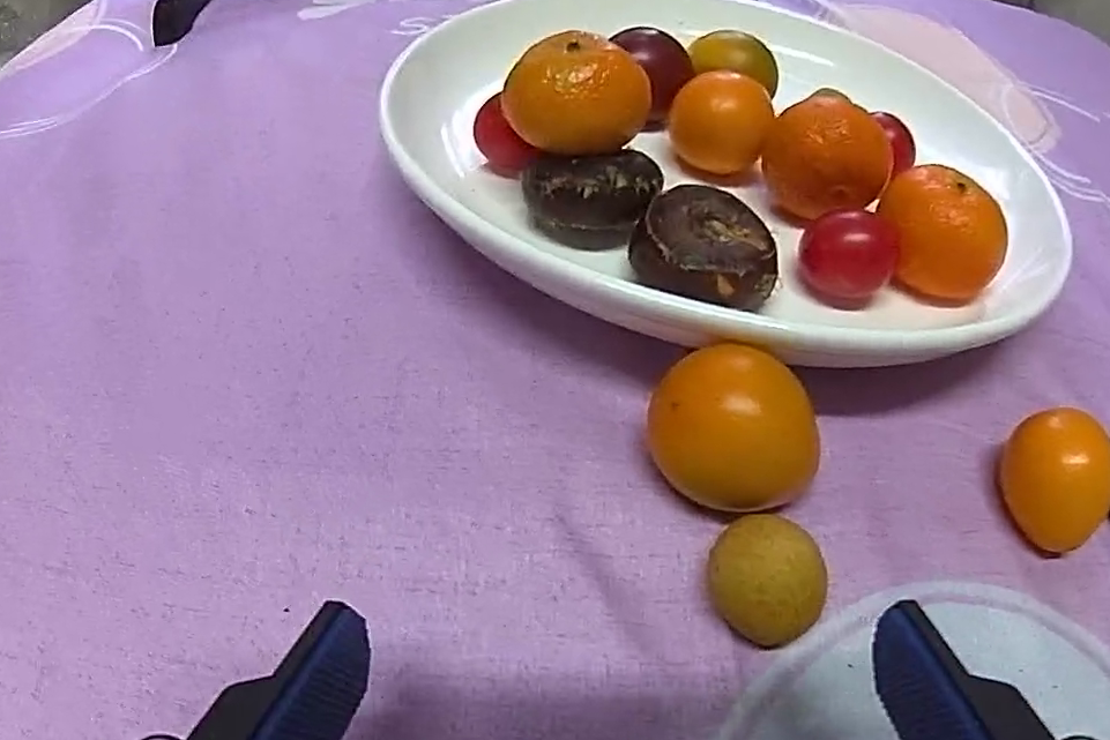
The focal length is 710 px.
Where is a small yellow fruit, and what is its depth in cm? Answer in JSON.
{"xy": [767, 578], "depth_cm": 13.8}
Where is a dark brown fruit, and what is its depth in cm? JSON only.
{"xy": [702, 245], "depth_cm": 18.3}
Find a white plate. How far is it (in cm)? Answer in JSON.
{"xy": [453, 67], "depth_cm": 25.1}
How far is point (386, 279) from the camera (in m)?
0.202
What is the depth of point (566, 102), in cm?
18.3
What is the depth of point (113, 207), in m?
0.209
